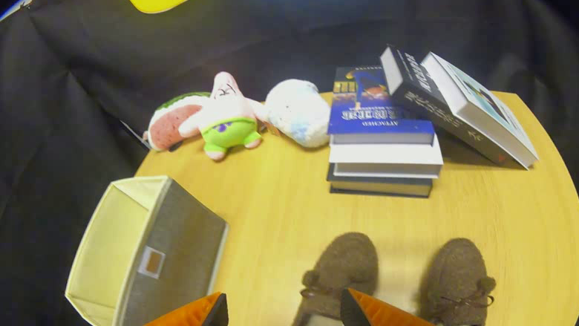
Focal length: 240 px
Where along the depth axis is the grey fabric storage box at pixel 147,256, counting from the camera in mm? Digits only. 233
how far between the point at 268,206 and the point at 135,214
Use mm. Digits only. 277
Distance of the point at 247,142 from the lens in mm? Digits only. 558
Say how far the point at 215,262 is from the grey fabric storage box at pixel 147,256. Use mm. Digits only. 159
Depth estimate for the point at 227,46, please. Use mm. Digits only. 659
depth of the point at 135,214
Use mm. Digits only. 414
